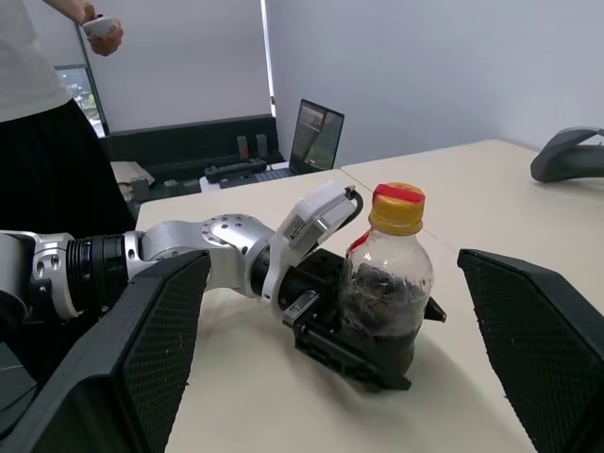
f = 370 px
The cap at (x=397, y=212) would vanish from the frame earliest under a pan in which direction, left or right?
left

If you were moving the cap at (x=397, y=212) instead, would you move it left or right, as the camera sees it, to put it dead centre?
left

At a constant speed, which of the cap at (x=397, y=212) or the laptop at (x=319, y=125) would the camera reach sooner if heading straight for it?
the cap

